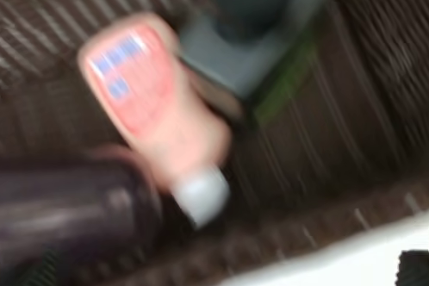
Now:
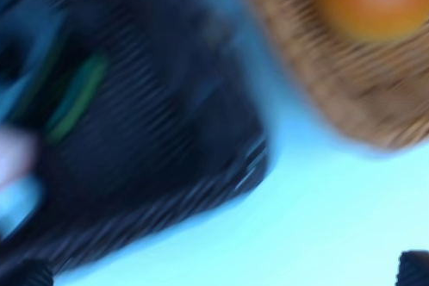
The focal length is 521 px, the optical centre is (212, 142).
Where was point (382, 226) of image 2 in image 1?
out of view
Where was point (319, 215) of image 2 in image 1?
out of view
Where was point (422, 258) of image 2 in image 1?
on the gripper
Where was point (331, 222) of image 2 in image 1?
out of view
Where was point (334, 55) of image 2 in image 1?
out of view
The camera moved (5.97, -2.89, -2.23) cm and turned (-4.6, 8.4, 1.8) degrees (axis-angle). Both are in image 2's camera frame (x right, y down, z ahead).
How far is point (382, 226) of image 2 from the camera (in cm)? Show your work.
Same point in image 1: out of view, so can't triangulate
Estimated depth ~ 30.2 cm
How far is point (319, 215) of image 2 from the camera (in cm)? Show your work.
Same point in image 1: out of view, so can't triangulate
Estimated depth ~ 30.2 cm
